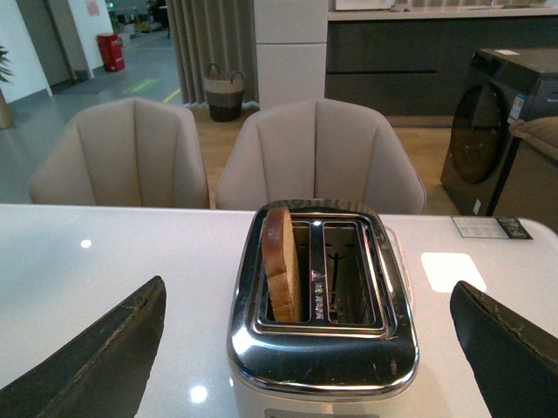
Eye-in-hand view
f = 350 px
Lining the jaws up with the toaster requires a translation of twenty-four millimetres right and one hundred forty-three millimetres down.
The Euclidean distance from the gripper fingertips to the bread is one hundred eighty-six millimetres.
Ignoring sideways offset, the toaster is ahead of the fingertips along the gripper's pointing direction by ninety-three millimetres.
